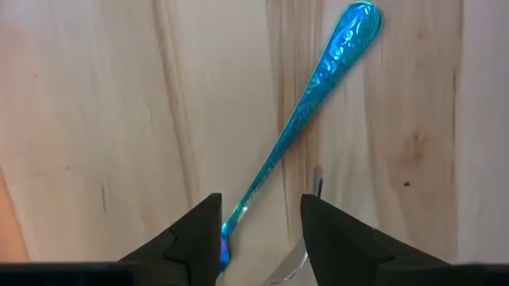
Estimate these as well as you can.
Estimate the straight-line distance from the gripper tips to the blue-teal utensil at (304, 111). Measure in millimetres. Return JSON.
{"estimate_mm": 57}
